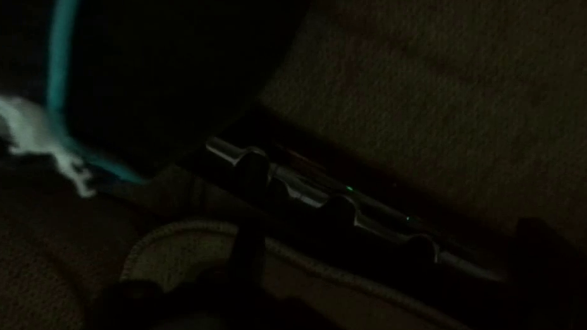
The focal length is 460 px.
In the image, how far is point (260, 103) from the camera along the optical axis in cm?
24.7

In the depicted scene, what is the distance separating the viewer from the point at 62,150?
4.79 inches

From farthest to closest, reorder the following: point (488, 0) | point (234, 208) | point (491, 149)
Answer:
point (234, 208) → point (491, 149) → point (488, 0)

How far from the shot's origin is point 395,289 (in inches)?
9.21

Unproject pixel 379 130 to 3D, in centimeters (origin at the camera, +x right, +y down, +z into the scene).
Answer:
(4.4, -1.7, 23.5)

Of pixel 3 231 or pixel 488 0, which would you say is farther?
pixel 3 231

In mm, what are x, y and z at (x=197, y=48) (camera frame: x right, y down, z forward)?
(-26, -31, 125)

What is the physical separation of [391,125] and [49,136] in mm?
160

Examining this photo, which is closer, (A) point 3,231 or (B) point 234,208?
(A) point 3,231

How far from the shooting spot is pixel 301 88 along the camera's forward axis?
0.24m

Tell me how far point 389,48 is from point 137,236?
0.17 meters

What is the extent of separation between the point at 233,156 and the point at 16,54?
0.14 meters

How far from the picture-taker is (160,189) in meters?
0.28

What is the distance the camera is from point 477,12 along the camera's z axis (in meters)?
0.21

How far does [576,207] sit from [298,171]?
137 mm

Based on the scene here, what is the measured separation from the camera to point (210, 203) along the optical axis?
274 millimetres

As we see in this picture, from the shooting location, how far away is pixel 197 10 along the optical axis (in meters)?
0.12

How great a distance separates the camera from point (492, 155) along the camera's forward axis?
8.91 inches

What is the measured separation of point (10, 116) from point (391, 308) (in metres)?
0.18

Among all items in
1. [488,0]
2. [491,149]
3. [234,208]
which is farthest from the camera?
[234,208]

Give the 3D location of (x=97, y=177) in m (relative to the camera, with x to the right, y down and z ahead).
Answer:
(-0.057, 0.004, 0.135)

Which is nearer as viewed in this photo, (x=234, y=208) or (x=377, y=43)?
(x=377, y=43)

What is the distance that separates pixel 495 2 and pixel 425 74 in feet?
0.14
